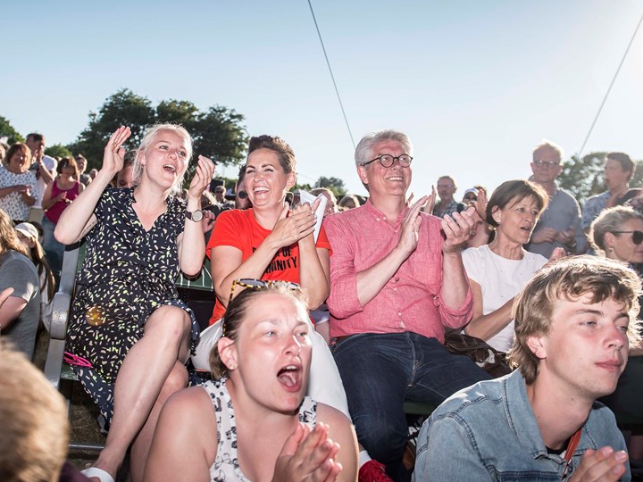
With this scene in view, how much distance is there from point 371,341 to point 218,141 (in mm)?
41847

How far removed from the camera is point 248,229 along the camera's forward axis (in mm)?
3389

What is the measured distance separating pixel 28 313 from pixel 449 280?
8.23ft

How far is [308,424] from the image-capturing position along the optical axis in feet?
6.98

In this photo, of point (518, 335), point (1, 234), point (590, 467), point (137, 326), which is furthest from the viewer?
point (1, 234)

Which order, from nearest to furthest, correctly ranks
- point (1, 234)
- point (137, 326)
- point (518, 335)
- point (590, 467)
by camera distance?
point (590, 467)
point (518, 335)
point (137, 326)
point (1, 234)

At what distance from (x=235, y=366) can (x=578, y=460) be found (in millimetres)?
1318

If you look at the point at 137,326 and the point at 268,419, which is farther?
the point at 137,326

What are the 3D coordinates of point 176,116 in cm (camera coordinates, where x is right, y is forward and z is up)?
(-1099, 4559, 943)

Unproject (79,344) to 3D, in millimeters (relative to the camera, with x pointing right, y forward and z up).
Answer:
(-1245, 3073, -534)

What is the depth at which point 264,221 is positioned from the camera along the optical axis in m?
3.44

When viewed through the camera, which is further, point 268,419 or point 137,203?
point 137,203

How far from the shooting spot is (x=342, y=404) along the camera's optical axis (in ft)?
9.07

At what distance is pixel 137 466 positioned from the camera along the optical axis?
2611 mm

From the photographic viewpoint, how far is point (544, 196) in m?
3.97

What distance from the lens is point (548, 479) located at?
2.12 meters

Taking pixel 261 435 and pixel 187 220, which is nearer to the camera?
pixel 261 435

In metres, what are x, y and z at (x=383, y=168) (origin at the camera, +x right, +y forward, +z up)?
(0.39, 3.77, 0.45)

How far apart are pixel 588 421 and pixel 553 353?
0.36 meters

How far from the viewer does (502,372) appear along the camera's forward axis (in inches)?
136

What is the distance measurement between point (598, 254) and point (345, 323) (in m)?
1.80

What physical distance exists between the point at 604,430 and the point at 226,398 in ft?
4.80

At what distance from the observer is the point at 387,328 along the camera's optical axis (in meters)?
3.37
